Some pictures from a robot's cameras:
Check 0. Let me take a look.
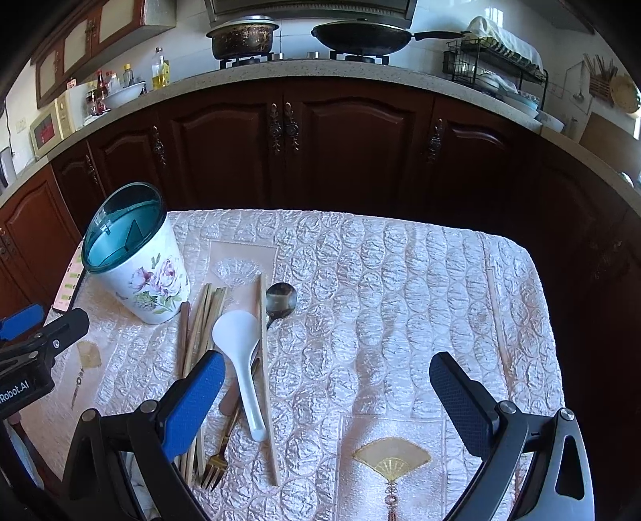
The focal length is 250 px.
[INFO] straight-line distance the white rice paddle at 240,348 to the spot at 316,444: 4.8 inches
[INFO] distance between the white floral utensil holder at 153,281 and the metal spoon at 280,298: 5.7 inches
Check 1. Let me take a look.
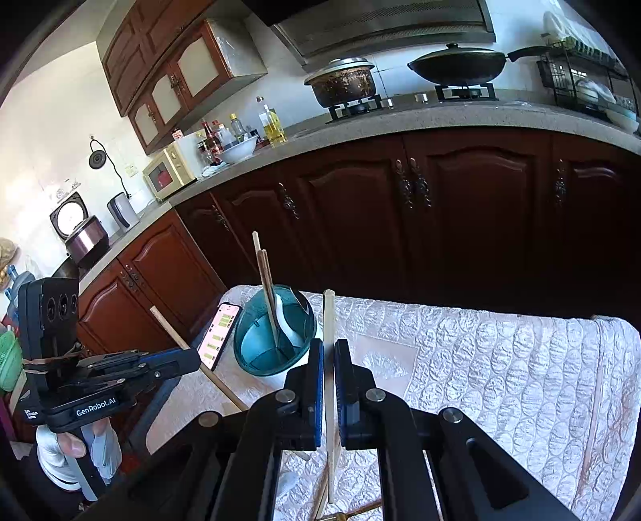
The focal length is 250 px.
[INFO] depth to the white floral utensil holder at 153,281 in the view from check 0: 8.7 inches
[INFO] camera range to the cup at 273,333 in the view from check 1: 13.7 inches
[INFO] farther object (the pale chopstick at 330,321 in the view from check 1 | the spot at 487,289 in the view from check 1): The spot at 487,289 in the view from check 1
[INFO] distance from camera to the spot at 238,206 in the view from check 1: 38.1 inches
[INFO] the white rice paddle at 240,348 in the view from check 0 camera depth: 9.2 inches
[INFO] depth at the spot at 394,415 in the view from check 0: 7.4 inches
